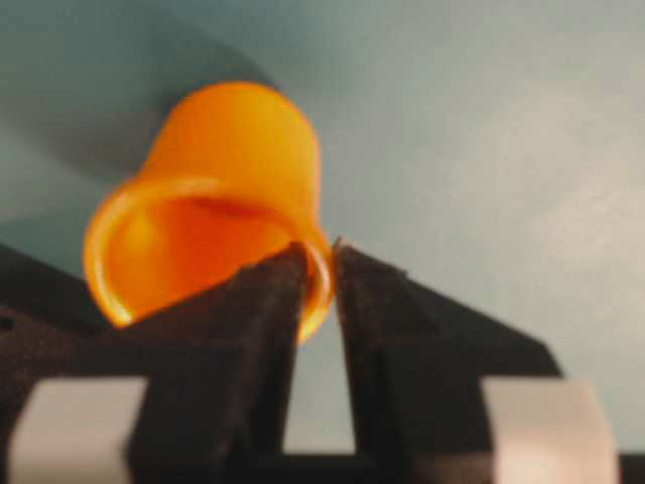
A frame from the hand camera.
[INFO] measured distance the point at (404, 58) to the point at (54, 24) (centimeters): 10.5
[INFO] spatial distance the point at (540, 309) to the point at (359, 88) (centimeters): 11.1
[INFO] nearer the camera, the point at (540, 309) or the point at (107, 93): point at (107, 93)
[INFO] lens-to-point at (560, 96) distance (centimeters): 20.6
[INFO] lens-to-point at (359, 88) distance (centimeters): 20.1
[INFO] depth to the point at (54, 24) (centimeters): 18.8
